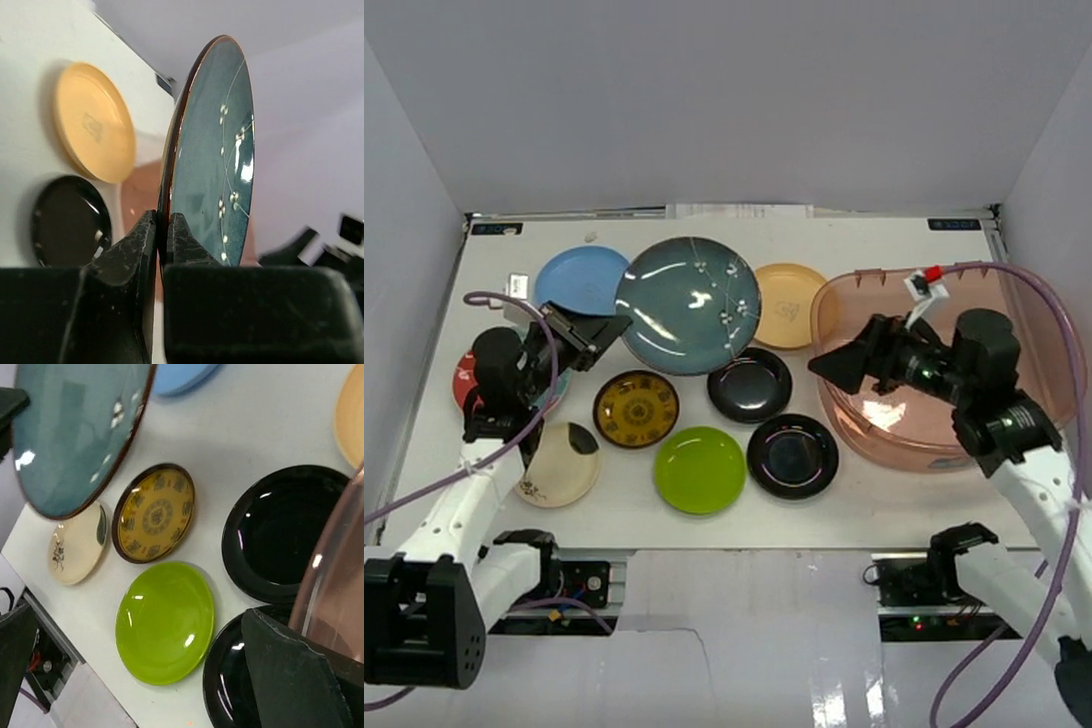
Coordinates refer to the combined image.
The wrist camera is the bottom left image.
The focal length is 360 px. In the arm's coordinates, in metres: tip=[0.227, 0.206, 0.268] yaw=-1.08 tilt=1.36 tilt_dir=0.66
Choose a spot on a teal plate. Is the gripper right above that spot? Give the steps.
Teal plate: pixel (79, 423)
Spot straight below the gripper: (321, 679)
Error right in the image ≈ -0.085 m
Error up in the image ≈ 0.179 m
Image right, in the arm's axes = (cos(yaw), sin(yaw)) = (cos(-1.08), sin(-1.08)) = (0.471, -0.882)
Image up, in the arm's axes = (-sin(yaw), cos(yaw)) = (0.882, 0.471)
Move = error right × image right + error up × image up = -0.085 × (0.471, -0.882) + 0.179 × (0.882, 0.471) = (0.118, 0.159) m
Target = tip + move = (0.227, 0.206) + (0.118, 0.159) = (0.345, 0.365) m
Length of the move = √(0.118² + 0.159²) = 0.198 m
Lined up (within 0.02 m)? 0.198 ≥ 0.02, so no
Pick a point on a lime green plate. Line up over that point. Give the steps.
Lime green plate: pixel (165, 620)
Spot straight below the gripper: (321, 679)
Error right in the image ≈ -0.172 m
Error up in the image ≈ 0.086 m
Image right, in the arm's axes = (cos(yaw), sin(yaw)) = (cos(-1.08), sin(-1.08)) = (0.471, -0.882)
Image up, in the arm's axes = (-sin(yaw), cos(yaw)) = (0.882, 0.471)
Move = error right × image right + error up × image up = -0.172 × (0.471, -0.882) + 0.086 × (0.882, 0.471) = (-0.005, 0.192) m
Target = tip + move = (0.227, 0.206) + (-0.005, 0.192) = (0.222, 0.398) m
Length of the move = √((-0.005)² + 0.192²) = 0.192 m
Lined up to begin with (within 0.02 m)? 0.192 ≥ 0.02, so no
